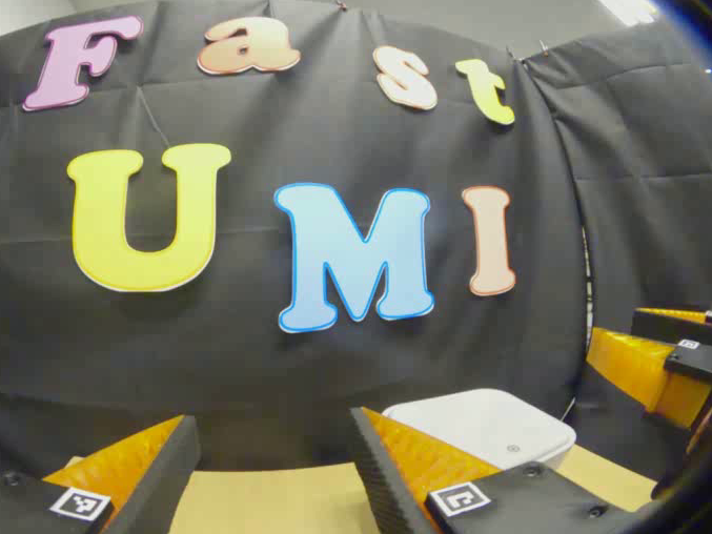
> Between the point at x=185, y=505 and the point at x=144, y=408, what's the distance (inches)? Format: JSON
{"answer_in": 10.5}
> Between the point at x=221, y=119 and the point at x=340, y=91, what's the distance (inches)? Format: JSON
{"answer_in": 12.0}
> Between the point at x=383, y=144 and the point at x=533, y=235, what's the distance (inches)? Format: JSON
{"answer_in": 21.2}
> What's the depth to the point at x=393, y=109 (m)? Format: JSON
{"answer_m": 0.782}
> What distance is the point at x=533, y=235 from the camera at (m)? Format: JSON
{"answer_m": 0.913}
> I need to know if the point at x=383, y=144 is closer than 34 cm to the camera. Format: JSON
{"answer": false}
